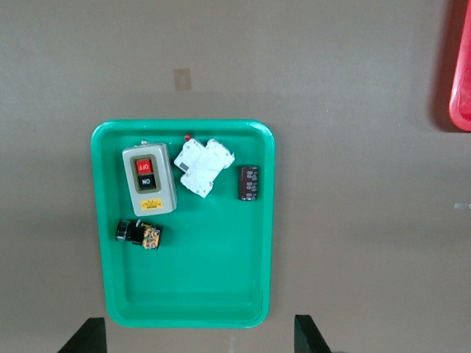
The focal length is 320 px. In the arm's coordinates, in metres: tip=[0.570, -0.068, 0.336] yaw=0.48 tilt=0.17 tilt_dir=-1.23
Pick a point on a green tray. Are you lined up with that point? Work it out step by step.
Green tray: pixel (205, 278)
Where the gripper would land: (220, 185)
Gap right in the image ~ -0.028 m
Gap up in the image ~ -0.157 m
Image right, in the arm's axes = (cos(yaw), sin(yaw)) = (cos(0.48), sin(0.48)) = (0.887, 0.462)
Image up, in the arm's axes = (-sin(yaw), cos(yaw)) = (-0.462, 0.887)
Move = gap right * image right + gap up * image up = -0.028 * (0.887, 0.462) + (-0.157) * (-0.462, 0.887) = (0.048, -0.152) m
Goal = tip + move = (0.570, -0.068) + (0.048, -0.152) = (0.618, -0.220) m
Length of the move = sqrt(0.048**2 + (-0.152)**2) = 0.159 m
Lined up (within 0.02 m)? 0.159 >= 0.02, so no
